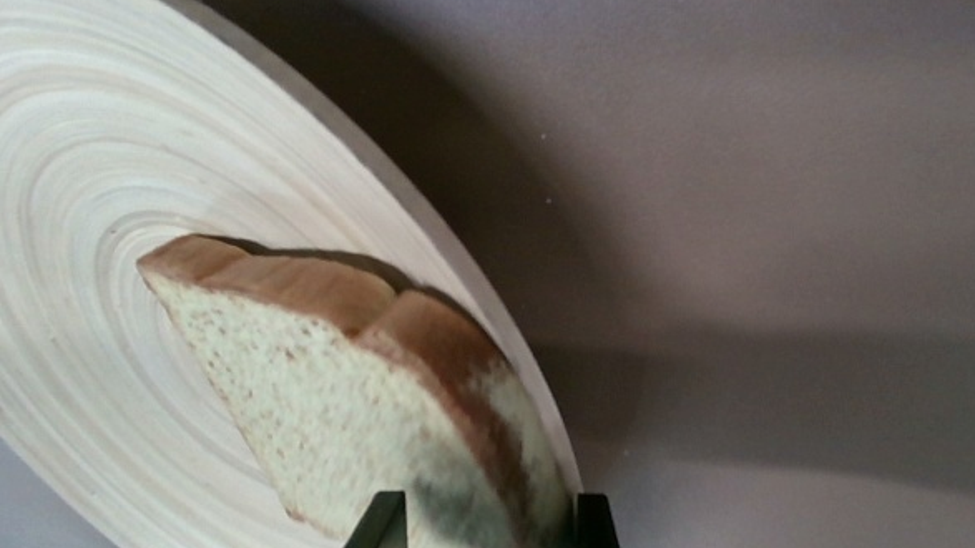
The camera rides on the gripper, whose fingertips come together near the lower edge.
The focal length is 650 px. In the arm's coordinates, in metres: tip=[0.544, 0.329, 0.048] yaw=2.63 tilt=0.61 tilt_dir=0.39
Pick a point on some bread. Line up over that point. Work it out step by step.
Bread: at (362, 387)
Spot straight below the gripper: (493, 528)
Error right in the picture ≈ -0.029 m
Error up in the picture ≈ 0.041 m
Picture right, in the arm's axes = (cos(yaw), sin(yaw)) = (cos(2.63), sin(2.63)) = (-0.872, 0.490)
Picture up, in the arm's axes = (-sin(yaw), cos(yaw)) = (-0.490, -0.872)
Move = error right × picture right + error up × picture up = -0.029 × (-0.872, 0.490) + 0.041 × (-0.490, -0.872) = (0.005, -0.050) m
Target = tip + move = (0.544, 0.329) + (0.005, -0.050) = (0.549, 0.279) m
Length of the move = √(0.005² + (-0.050)²) = 0.050 m
Lined up already (within 0.02 m)? 0.050 ≥ 0.02, so no
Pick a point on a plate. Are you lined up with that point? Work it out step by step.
Plate: at (153, 127)
Spot straight below the gripper: (493, 528)
Error right in the picture ≈ -0.110 m
Error up in the picture ≈ 0.084 m
Picture right, in the arm's axes = (cos(yaw), sin(yaw)) = (cos(2.63), sin(2.63)) = (-0.872, 0.490)
Picture up, in the arm's axes = (-sin(yaw), cos(yaw)) = (-0.490, -0.872)
Move = error right × picture right + error up × picture up = -0.110 × (-0.872, 0.490) + 0.084 × (-0.490, -0.872) = (0.055, -0.127) m
Target = tip + move = (0.544, 0.329) + (0.055, -0.127) = (0.599, 0.202) m
Length of the move = √(0.055² + (-0.127)²) = 0.138 m
Lined up (within 0.02 m)? 0.138 ≥ 0.02, so no
